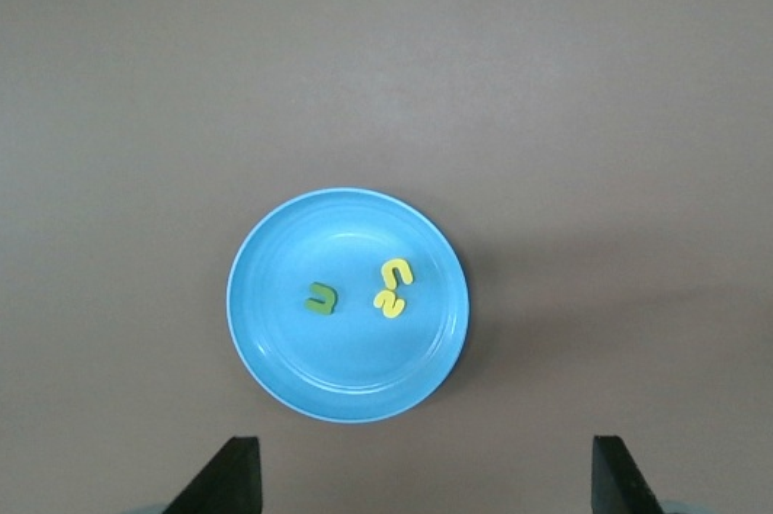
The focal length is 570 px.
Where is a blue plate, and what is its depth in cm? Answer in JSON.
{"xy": [353, 363], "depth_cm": 48.1}
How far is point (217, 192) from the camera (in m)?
0.47
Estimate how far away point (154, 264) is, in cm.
47.6
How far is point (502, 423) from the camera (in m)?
0.50
